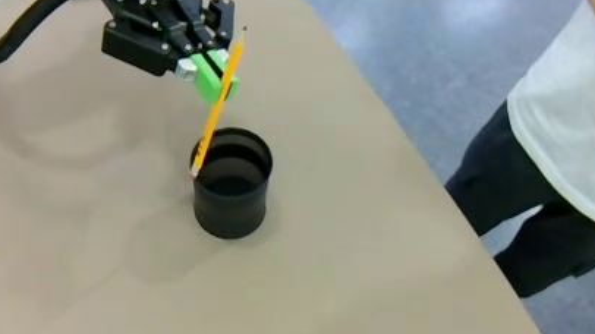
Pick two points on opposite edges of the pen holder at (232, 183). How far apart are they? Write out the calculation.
Actual size ≈ 12.2 cm
Opposite edges: (224, 238), (239, 129)
Apparent size = √((239 − 224)² + (238 − 129)²) = 110 px
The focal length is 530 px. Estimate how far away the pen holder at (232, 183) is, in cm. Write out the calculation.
Distance = focal length × actual size / apparent size = 530 × 12.2 / 110 = 58.8 cm
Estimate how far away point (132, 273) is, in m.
0.561
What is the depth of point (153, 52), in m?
0.414
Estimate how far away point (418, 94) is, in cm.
198.1
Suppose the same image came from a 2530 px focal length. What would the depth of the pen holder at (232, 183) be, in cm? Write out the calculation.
Distance = focal length × actual size / apparent size = 2530 × 12.2 / 110 = 280.6 cm
